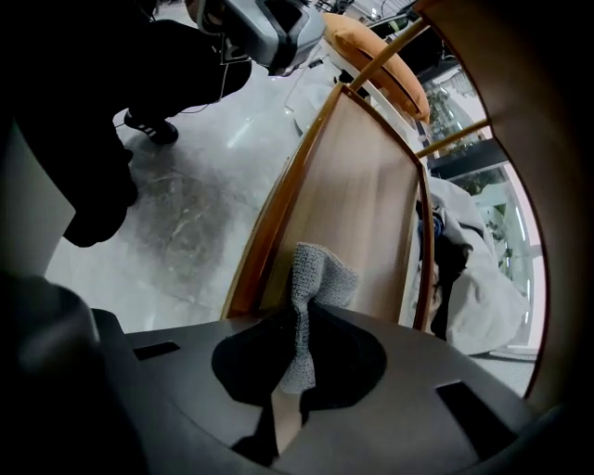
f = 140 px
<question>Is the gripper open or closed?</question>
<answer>The gripper looks closed on a piece of grey fabric.</answer>
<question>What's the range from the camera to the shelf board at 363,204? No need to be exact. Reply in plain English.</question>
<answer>The shelf board at 363,204 has a depth from the camera of 172 mm.</answer>
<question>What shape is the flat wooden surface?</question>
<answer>It is roughly rectangular, with a raised edge around it.</answer>
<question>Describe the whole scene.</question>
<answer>A gripper holds a piece of grey textured cloth over a light wooden surface with a darker wood rim. A person in dark clothing stands on a shiny pale floor to the left, and an orange cushion-like object is near the top. White fabric and windows can be seen on the right.</answer>
